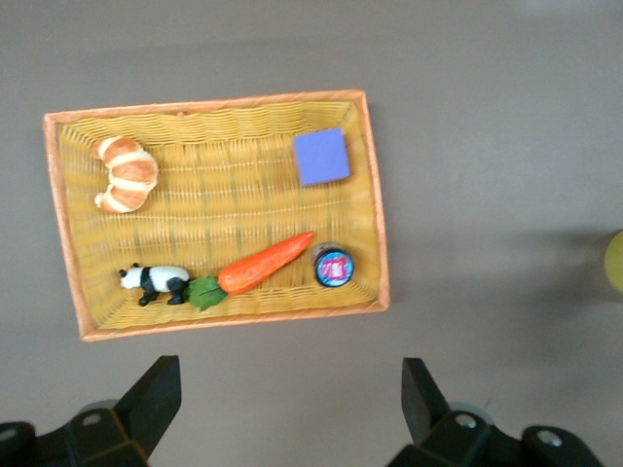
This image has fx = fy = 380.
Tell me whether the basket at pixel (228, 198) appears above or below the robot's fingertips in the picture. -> above
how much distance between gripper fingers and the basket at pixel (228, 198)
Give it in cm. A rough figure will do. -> 39
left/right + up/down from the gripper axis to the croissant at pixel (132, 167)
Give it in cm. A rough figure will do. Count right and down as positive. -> (-21, -12)
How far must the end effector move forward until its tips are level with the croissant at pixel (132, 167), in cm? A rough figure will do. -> 31
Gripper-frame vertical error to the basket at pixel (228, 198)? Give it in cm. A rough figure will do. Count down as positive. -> -8
